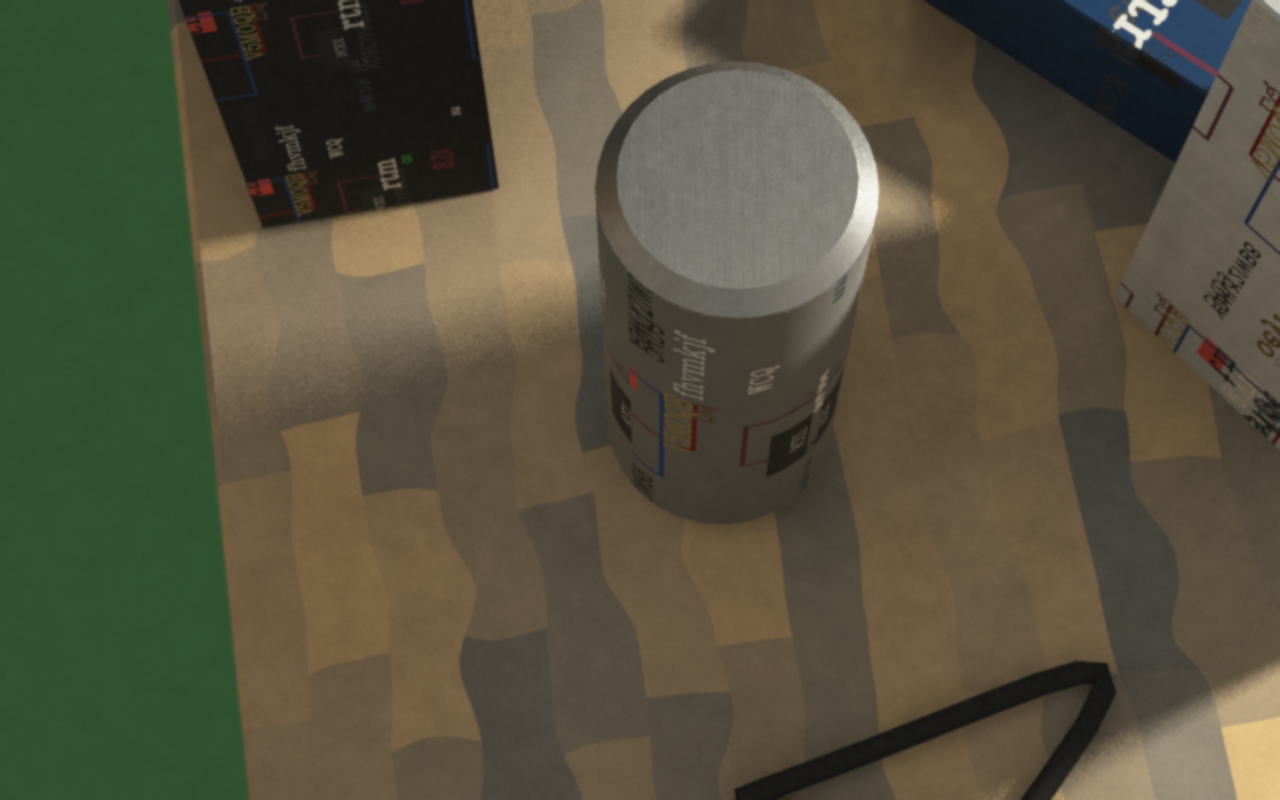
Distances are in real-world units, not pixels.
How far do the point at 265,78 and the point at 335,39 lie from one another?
0.81 inches

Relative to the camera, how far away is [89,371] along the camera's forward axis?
156.5 centimetres

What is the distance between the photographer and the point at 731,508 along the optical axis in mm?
540

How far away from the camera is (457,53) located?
52.0 centimetres

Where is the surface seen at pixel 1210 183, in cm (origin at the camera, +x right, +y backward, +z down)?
(12.1, -50.1, -4.6)

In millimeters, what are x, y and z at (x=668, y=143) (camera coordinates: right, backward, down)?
(5, -442, -48)

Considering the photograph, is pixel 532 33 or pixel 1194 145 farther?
pixel 532 33

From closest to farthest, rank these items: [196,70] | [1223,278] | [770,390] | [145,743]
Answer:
1. [770,390]
2. [1223,278]
3. [196,70]
4. [145,743]

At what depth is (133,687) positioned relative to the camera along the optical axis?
1.490 meters

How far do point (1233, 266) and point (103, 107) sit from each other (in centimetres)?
123.5

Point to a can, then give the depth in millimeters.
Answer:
(729, 284), 432 millimeters

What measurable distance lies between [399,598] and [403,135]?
10.8 cm

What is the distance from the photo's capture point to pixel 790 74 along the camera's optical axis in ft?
1.476

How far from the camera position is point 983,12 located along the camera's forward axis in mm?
589

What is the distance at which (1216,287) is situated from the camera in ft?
1.740

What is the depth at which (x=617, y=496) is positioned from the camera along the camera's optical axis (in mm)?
558

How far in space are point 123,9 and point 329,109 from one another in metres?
1.184

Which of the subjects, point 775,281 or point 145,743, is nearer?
point 775,281
